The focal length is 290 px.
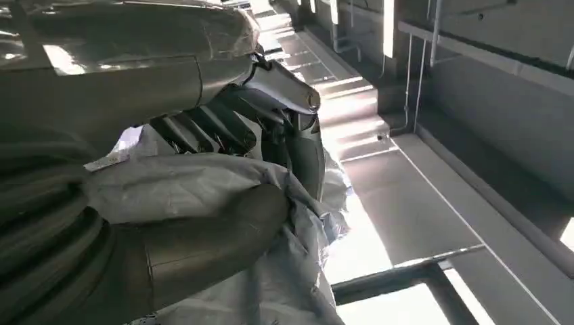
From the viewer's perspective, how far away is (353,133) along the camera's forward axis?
369.5 centimetres

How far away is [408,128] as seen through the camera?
3707 mm
